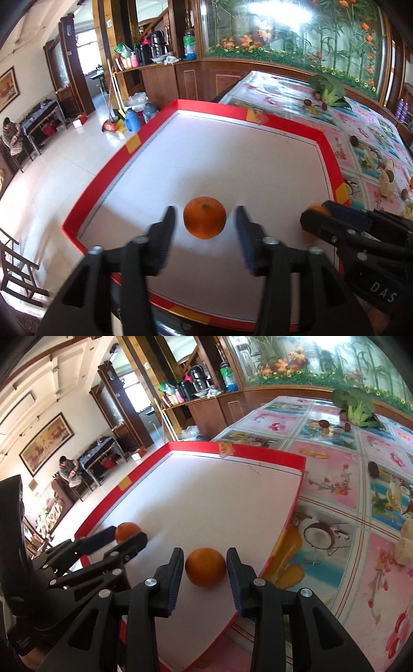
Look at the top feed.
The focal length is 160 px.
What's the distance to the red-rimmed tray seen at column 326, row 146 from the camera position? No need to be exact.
7 inches
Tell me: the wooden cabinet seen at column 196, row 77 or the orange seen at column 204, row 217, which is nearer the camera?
the orange
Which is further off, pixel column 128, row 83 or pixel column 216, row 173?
pixel column 128, row 83
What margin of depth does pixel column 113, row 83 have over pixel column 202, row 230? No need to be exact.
54 inches
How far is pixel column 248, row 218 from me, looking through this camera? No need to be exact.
4 inches
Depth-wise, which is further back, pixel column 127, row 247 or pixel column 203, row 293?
pixel column 203, row 293
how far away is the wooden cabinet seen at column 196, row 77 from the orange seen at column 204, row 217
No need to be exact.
58 inches
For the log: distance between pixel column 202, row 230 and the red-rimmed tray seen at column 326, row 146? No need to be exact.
9 inches
